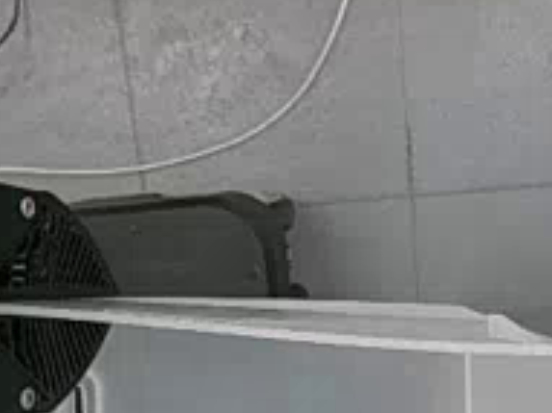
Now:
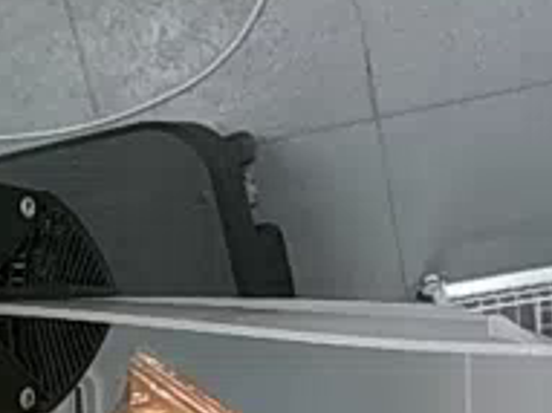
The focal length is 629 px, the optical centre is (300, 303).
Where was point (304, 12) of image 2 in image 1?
[354, 89]
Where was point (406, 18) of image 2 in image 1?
[450, 106]
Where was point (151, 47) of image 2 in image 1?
[201, 102]
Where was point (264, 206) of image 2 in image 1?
[298, 269]
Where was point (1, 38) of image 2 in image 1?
[55, 76]
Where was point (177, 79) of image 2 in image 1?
[223, 135]
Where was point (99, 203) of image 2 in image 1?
[153, 269]
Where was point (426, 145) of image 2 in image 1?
[455, 227]
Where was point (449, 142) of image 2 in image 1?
[477, 227]
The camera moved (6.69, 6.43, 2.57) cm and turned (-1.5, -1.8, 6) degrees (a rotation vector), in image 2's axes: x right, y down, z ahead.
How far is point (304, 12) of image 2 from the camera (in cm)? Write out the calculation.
Same point in image 1: (354, 89)
Lens distortion: small
Corrected for the turn = (354, 89) rotated by (1.5, 1.8, -6) degrees = (351, 64)
Parallax in y = 64 - 12 = 52 px
Pixels from centre = 64 - 303 = -239 px
Depth = (focal length * move down - pixels from centre * move ahead) / parallax = (629 * 6.43 - (-239) * 2.57) / 52 = (4044.47 - (-614.23)) / 52 = 4658.7 / 52 = 89.6 cm
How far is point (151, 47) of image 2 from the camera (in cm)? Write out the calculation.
Same point in image 1: (201, 102)
Lens distortion: small
Corrected for the turn = (201, 102) rotated by (1.5, 1.8, -6) degrees = (199, 95)
Parallax in x = 199 - 151 = 48 px
Pixels from centre = 199 - 300 = -101 px
Depth = (focal length * move right - pixels from centre * move ahead) / parallax = (629 * 6.69 - (-101) * 2.57) / 48 = (4208.01 - (-259.57)) / 48 = 4467.58 / 48 = 93.1 cm
